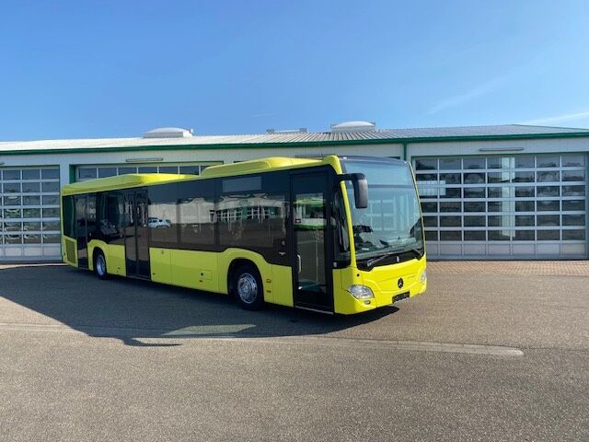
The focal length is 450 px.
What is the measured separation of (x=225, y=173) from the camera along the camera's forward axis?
863 centimetres

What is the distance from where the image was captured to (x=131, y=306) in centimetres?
876

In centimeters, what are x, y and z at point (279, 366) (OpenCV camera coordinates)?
(-17, 166, 521)

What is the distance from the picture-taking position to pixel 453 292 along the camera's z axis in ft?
31.0

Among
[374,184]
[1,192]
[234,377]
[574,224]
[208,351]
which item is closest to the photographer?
[234,377]

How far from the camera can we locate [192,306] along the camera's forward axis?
8750mm

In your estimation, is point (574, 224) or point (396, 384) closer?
point (396, 384)

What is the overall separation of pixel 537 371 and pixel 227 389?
329 centimetres

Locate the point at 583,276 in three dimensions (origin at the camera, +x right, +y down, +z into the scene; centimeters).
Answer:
(716, 138, 1128)

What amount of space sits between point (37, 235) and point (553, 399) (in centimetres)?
1778

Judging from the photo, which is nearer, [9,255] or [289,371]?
[289,371]

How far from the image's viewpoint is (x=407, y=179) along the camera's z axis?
7.59 meters

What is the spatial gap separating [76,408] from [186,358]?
1547mm

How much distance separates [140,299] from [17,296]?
2.87 m

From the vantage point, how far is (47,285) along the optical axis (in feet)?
37.0

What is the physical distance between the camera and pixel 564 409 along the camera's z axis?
156 inches

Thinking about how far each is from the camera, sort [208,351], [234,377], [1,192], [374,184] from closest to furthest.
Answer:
[234,377]
[208,351]
[374,184]
[1,192]

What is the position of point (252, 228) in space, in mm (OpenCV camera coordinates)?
(-739, 138, 8016)

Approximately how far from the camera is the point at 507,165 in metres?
15.0

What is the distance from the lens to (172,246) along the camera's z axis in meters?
9.89

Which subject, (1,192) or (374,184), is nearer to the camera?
(374,184)

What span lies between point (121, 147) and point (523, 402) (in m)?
15.4

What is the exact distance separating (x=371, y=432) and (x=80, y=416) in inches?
98.2
